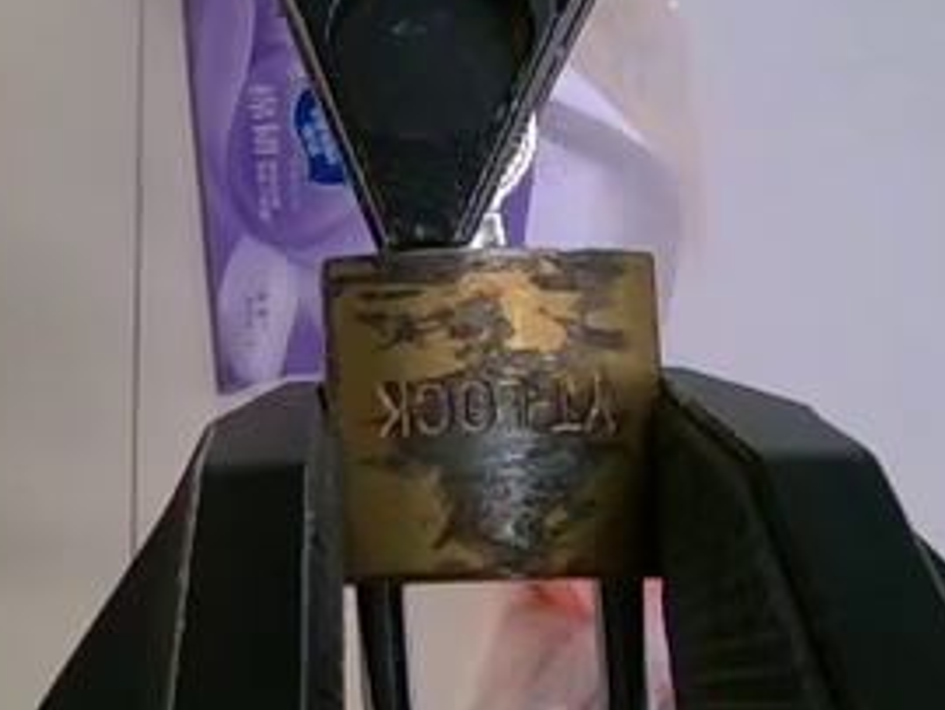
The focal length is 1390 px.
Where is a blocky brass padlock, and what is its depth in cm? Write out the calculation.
Pixel: (491, 372)
Opposite edges: (491, 250), (497, 578)
Apparent size = √((497 − 491)² + (578 − 250)²) = 328 px
Real size ≈ 2.3 cm
Depth = focal length × real size ÷ apparent size = 1390 × 2.3 ÷ 328 = 9.7 cm
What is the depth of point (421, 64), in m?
0.103
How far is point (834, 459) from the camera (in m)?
0.078
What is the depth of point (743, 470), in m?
0.079
